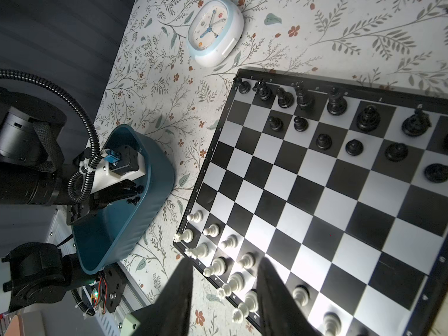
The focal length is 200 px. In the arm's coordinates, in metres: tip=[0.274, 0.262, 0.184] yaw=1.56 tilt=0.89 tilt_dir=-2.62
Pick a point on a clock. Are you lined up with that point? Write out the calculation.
Clock: pixel (216, 26)
Where the gripper would land, going straight down: (297, 235)
Error right in the picture: about -0.095 m
Error up in the picture: about 0.305 m
Picture right, in the arm's axes = (cos(yaw), sin(yaw)) = (cos(1.56), sin(1.56)) = (0.011, 1.000)
Picture up, in the arm's axes = (-sin(yaw), cos(yaw)) = (-1.000, 0.011)
Move = error right * picture right + error up * picture up = -0.095 * (0.011, 1.000) + 0.305 * (-1.000, 0.011) = (-0.306, -0.092) m
Target = tip + move = (0.274, 0.262) + (-0.306, -0.092) = (-0.032, 0.170) m
Length of the move = sqrt((-0.306)^2 + (-0.092)^2) = 0.320 m
Lined up (within 0.02 m)? 0.320 >= 0.02, so no
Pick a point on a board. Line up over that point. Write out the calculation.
Board: pixel (361, 231)
Where the gripper would land, going straight down: (297, 235)
Error right in the picture: about 0.062 m
Error up in the picture: about 0.007 m
Picture right, in the arm's axes = (cos(yaw), sin(yaw)) = (cos(1.56), sin(1.56)) = (0.011, 1.000)
Picture up, in the arm's axes = (-sin(yaw), cos(yaw)) = (-1.000, 0.011)
Move = error right * picture right + error up * picture up = 0.062 * (0.011, 1.000) + 0.007 * (-1.000, 0.011) = (-0.006, 0.062) m
Target = tip + move = (0.274, 0.262) + (-0.006, 0.062) = (0.268, 0.324) m
Length of the move = sqrt((-0.006)^2 + 0.062^2) = 0.062 m
Lined up to begin with (within 0.02 m)? 0.062 >= 0.02, so no
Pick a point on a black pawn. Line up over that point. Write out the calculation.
Black pawn: pixel (396, 151)
Where the gripper would land, going straight down: (297, 235)
Error right in the picture: about 0.098 m
Error up in the picture: about 0.073 m
Picture right, in the arm's axes = (cos(yaw), sin(yaw)) = (cos(1.56), sin(1.56)) = (0.011, 1.000)
Picture up, in the arm's axes = (-sin(yaw), cos(yaw)) = (-1.000, 0.011)
Move = error right * picture right + error up * picture up = 0.098 * (0.011, 1.000) + 0.073 * (-1.000, 0.011) = (-0.072, 0.099) m
Target = tip + move = (0.274, 0.262) + (-0.072, 0.099) = (0.202, 0.361) m
Length of the move = sqrt((-0.072)^2 + 0.099^2) = 0.122 m
Lined up to begin with (within 0.02 m)? 0.122 >= 0.02, so no
